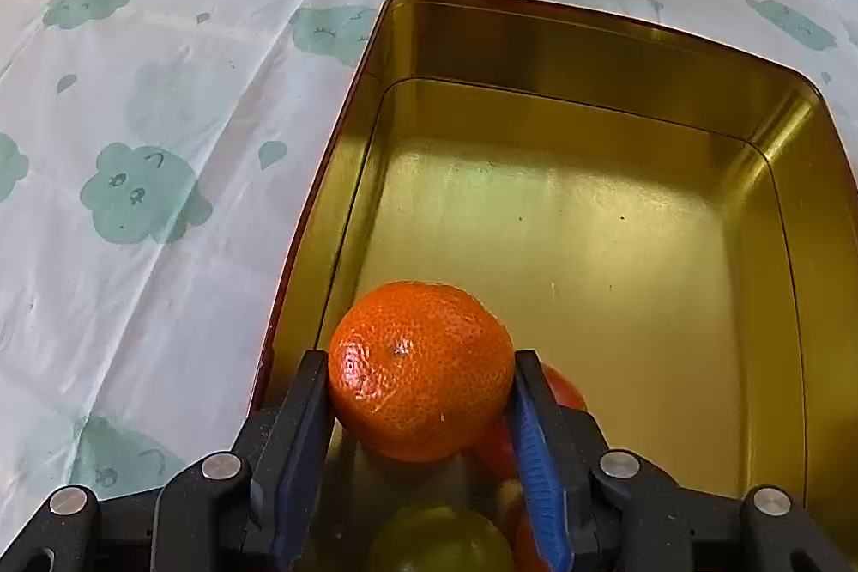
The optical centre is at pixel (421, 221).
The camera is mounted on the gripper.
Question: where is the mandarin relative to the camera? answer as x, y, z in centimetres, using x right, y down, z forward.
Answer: (0.0, 2.8, 10.0)

